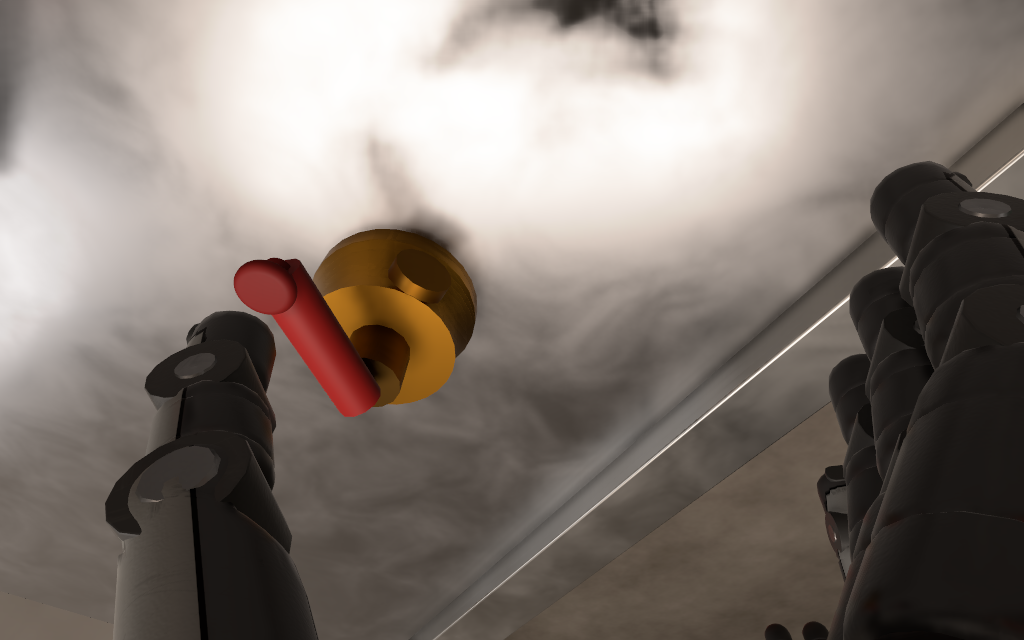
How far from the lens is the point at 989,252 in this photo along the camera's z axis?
79mm

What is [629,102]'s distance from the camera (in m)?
0.23

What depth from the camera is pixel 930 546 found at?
4.5cm

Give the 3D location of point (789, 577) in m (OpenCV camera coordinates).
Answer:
(0.919, 0.853, 1.918)

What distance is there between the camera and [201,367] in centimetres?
11.6

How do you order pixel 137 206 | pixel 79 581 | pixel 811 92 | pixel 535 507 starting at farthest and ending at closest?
pixel 79 581, pixel 535 507, pixel 137 206, pixel 811 92

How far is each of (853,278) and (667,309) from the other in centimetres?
8.0

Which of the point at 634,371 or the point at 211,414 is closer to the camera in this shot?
the point at 211,414

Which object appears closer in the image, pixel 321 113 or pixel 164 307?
pixel 321 113

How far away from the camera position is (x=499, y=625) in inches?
17.17

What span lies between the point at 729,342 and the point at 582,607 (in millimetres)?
2086

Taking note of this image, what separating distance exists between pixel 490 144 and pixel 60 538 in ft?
1.47

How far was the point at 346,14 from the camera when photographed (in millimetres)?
212

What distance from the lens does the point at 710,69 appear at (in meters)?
0.22

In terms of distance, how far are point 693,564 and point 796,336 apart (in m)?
1.88

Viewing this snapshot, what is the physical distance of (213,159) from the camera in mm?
248

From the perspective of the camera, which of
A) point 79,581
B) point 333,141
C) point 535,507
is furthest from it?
point 79,581

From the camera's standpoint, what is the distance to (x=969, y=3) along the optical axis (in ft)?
0.66

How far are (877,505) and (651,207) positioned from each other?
0.19 m

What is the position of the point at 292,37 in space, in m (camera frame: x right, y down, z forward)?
(-0.083, -0.106, 0.218)

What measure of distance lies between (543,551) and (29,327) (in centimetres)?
32.1

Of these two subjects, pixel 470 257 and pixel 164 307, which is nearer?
pixel 470 257

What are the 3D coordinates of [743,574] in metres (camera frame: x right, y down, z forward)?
(0.768, 0.844, 1.922)
